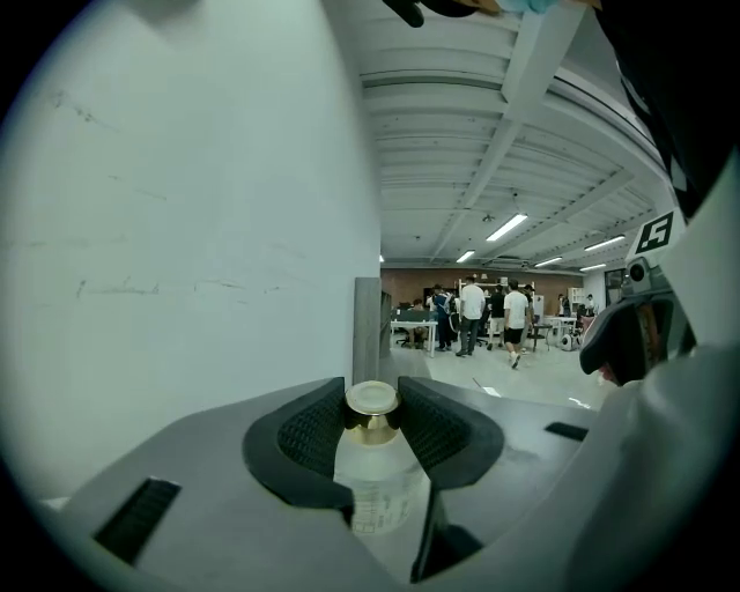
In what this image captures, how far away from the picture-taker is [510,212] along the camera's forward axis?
2745 mm

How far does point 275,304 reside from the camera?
343mm

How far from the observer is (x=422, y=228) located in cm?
395.7

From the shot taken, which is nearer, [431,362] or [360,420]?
[360,420]

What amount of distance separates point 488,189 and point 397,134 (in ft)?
5.798

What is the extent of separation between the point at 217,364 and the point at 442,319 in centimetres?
469.6

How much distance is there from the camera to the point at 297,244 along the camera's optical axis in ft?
1.362

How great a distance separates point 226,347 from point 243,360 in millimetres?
45

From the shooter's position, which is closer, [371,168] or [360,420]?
[360,420]

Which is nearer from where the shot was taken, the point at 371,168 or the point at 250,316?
the point at 250,316

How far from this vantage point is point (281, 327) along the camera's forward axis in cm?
36.0

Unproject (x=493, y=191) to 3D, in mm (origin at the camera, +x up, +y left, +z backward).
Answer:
(1679, -2013, -2283)

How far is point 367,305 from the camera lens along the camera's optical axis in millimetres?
927

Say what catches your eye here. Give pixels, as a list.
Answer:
- small clear bottle (375, 480)

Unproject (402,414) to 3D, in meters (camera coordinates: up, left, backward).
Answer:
(-0.077, -0.021, -0.097)

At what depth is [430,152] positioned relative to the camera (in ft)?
5.677

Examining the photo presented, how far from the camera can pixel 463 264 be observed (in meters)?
4.802

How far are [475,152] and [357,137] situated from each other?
169.1 centimetres
